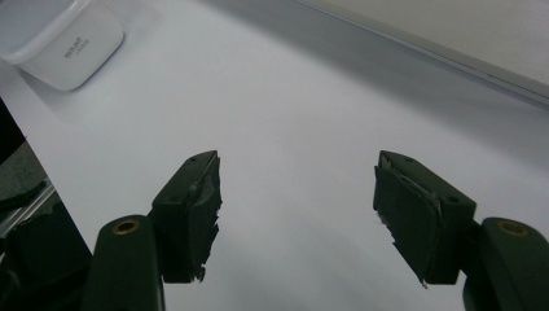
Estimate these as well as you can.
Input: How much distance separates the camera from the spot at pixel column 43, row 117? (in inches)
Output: 12.5 inches
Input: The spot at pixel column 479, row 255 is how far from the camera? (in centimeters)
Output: 6.4 centimeters
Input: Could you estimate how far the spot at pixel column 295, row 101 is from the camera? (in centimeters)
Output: 23.6 centimeters
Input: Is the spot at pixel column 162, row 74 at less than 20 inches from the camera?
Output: yes
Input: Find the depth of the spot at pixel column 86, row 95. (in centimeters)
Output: 31.3 centimeters
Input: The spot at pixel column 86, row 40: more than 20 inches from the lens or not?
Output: no
